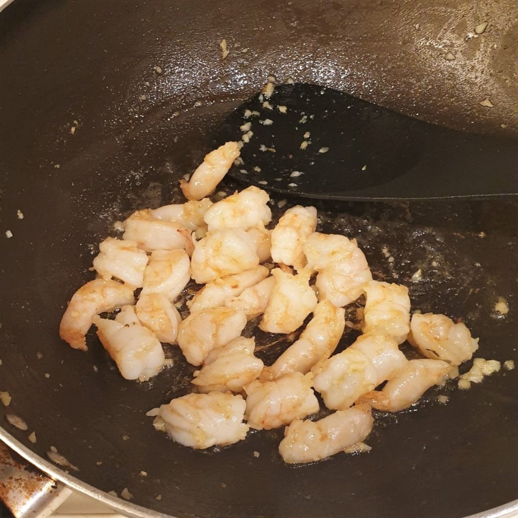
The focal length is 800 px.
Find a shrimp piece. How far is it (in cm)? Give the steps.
Pixel: (410, 384)
Edges: (371, 405), (450, 364)
Size in the image = √((450 - 371)² + (405 - 364)²) = 89 px
Physical size ≈ 4.0 cm
Distance from the camera = focal length · physical size / size in the image = 800 · 4.0 / 89 = 36.0 cm
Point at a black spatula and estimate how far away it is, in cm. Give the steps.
Pixel: (361, 150)
Edges: (218, 131), (517, 172)
Size in the image = √((517 - 218)² + (172 - 131)²) = 302 px
Physical size ≈ 16.1 cm
Distance from the camera = focal length · physical size / size in the image = 800 · 16.1 / 302 = 42.6 cm
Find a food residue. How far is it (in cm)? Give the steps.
Pixel: (478, 372)
Edges: (458, 385), (497, 360)
Size in the image = √((497 - 458)² + (385 - 360)²) = 46 px
Physical size ≈ 2.2 cm
Distance from the camera = focal length · physical size / size in the image = 800 · 2.2 / 46 = 38.3 cm
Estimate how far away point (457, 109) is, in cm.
45.6
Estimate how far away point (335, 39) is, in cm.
46.1
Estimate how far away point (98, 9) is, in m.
0.413
